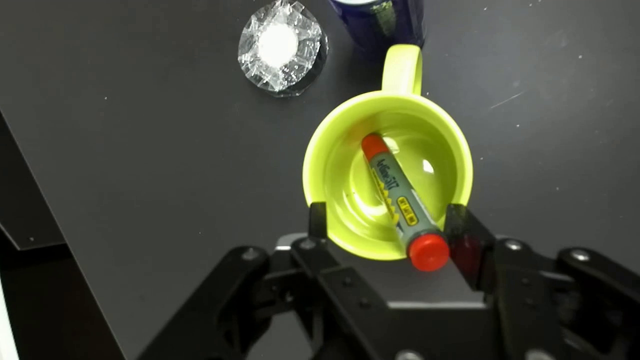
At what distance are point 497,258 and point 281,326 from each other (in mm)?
242

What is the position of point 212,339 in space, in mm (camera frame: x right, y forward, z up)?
(-25, 83, -36)

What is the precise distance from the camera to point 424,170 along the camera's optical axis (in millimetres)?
245

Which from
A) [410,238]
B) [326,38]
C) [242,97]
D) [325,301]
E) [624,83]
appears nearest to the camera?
[325,301]

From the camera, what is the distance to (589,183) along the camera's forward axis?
9.58 inches

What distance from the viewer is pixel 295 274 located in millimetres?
116

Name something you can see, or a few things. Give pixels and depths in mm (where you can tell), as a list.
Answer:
- marker (397, 192): 190 mm
- round clear-wrapped disc (280, 47)

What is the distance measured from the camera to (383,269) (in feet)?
0.94

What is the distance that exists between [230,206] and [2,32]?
358mm

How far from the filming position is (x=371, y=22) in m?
0.20

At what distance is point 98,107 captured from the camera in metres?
0.38

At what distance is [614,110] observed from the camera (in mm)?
239

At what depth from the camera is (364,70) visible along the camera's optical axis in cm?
29.0

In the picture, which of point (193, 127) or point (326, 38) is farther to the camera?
point (193, 127)

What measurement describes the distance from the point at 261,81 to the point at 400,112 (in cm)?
13.6

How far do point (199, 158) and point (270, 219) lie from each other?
0.297 ft

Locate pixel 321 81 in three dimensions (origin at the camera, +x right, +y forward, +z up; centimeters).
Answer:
(0.0, 30.2, 8.3)

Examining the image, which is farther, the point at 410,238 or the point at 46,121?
the point at 46,121
